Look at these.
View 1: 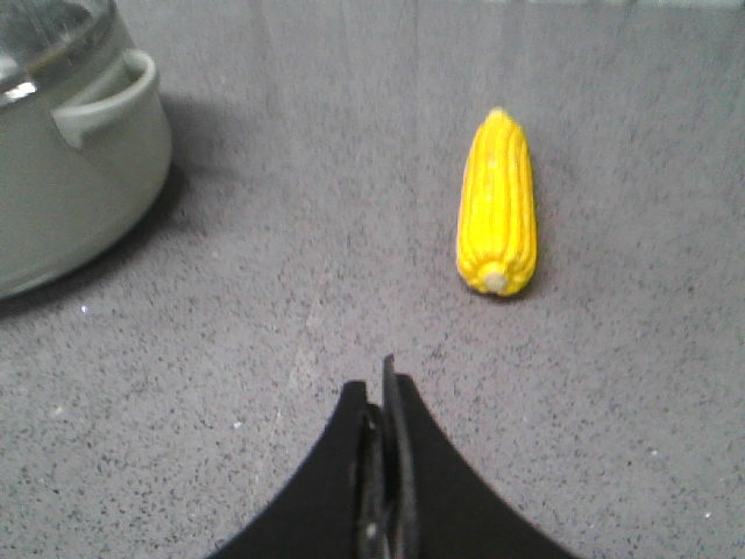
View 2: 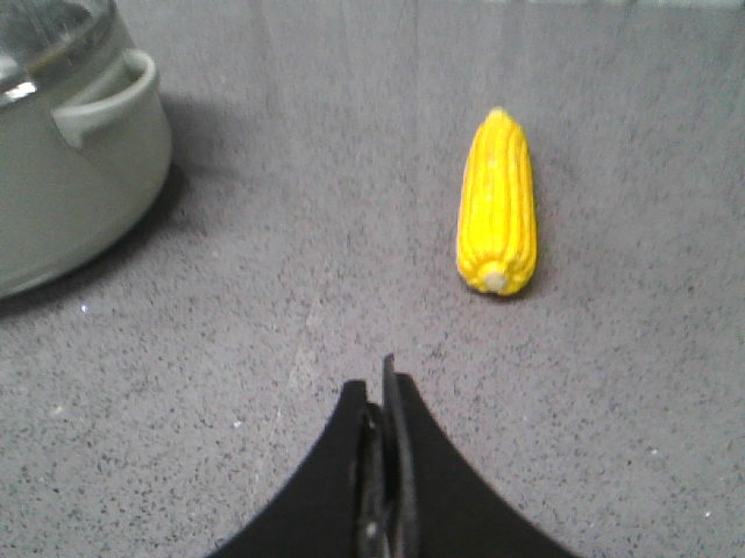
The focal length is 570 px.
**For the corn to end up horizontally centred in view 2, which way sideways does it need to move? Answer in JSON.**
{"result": "left"}

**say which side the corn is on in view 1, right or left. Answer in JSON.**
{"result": "right"}

